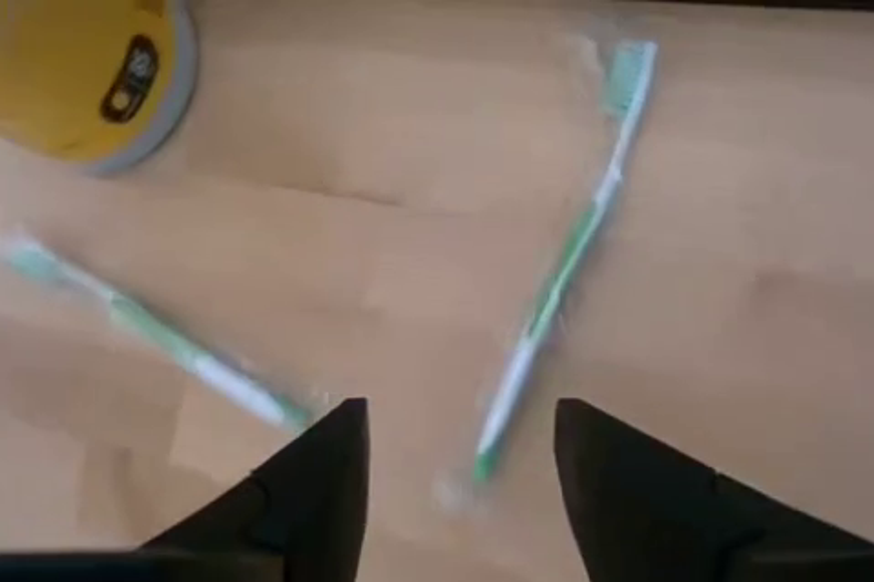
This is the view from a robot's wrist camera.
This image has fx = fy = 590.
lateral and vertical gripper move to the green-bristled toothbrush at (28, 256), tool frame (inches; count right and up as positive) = -8.5, -0.8
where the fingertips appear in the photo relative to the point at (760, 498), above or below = above
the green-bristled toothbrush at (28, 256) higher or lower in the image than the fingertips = higher
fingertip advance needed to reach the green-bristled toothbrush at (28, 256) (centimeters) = 21.0
